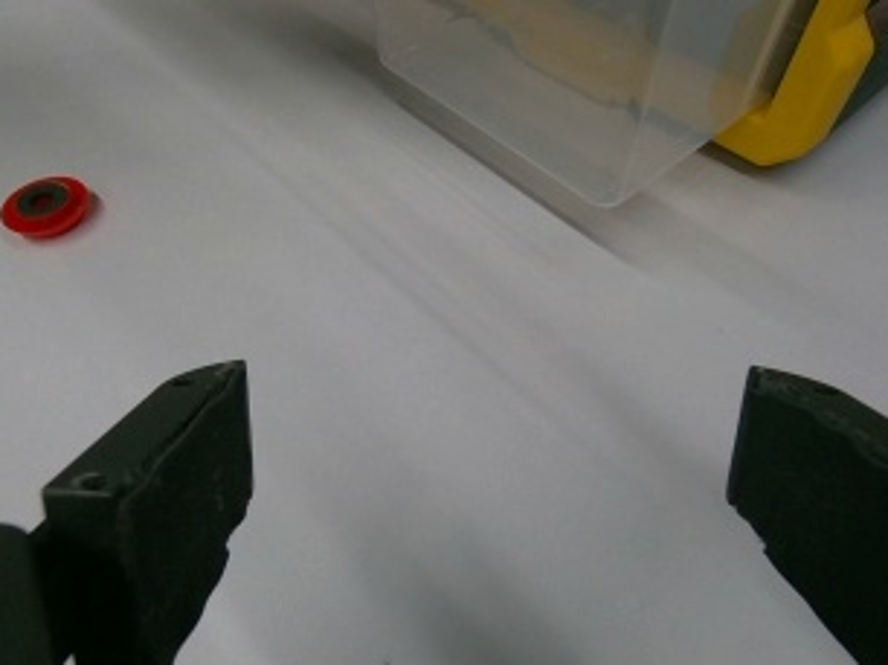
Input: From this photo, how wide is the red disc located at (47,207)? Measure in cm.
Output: 2.9 cm or so.
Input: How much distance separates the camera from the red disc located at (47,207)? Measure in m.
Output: I'd estimate 0.221 m.
